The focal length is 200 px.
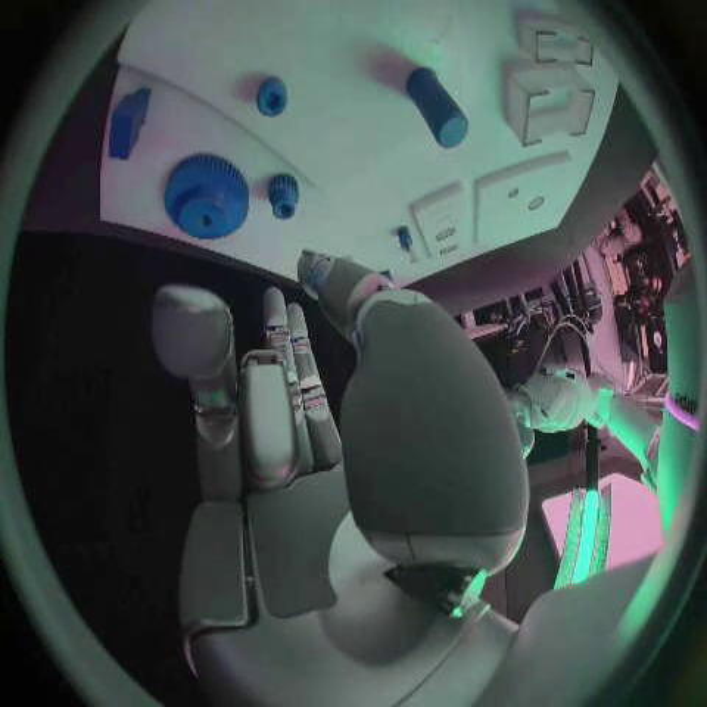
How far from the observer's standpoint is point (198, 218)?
9.9 cm

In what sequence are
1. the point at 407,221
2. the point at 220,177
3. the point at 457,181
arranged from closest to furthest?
the point at 220,177 → the point at 457,181 → the point at 407,221

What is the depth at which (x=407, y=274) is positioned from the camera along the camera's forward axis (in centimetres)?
29.2

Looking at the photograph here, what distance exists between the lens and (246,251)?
16.7 cm

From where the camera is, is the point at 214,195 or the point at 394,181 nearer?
the point at 214,195

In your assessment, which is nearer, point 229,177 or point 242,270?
point 229,177

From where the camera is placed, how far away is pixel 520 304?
1.035m

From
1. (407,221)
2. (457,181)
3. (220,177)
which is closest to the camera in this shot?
(220,177)

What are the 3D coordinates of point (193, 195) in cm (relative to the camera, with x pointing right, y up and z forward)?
(-9.3, 7.6, 8.5)

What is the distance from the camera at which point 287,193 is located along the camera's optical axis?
0.112 m

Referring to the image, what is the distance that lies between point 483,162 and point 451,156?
3.3cm

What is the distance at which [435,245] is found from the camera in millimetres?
217

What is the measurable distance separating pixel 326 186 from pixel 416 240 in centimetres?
12.8

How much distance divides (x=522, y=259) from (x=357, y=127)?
15.37 inches

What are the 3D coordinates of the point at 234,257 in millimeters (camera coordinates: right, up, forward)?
(-110, 75, 169)

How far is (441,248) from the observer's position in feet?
0.735

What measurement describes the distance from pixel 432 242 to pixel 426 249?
2.3 centimetres

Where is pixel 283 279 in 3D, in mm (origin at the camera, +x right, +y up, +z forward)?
(-77, 70, 227)

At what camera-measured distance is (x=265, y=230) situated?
153mm

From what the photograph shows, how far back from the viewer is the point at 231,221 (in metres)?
0.117

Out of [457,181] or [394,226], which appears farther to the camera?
[394,226]

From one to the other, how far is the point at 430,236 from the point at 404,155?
0.105 m

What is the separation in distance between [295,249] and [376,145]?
0.114 metres
